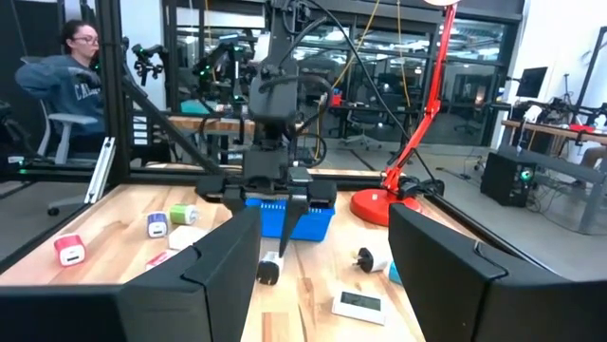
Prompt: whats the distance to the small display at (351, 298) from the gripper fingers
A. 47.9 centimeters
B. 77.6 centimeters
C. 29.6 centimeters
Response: C

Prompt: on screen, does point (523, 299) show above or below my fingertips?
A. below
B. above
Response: A

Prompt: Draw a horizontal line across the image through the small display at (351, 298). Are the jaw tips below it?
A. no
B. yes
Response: A

